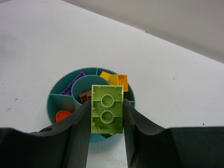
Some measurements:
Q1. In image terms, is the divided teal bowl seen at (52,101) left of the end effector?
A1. Yes.

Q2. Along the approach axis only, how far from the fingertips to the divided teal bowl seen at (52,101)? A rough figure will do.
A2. 5 centimeters ahead.

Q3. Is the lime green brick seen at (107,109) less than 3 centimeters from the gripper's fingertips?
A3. Yes.

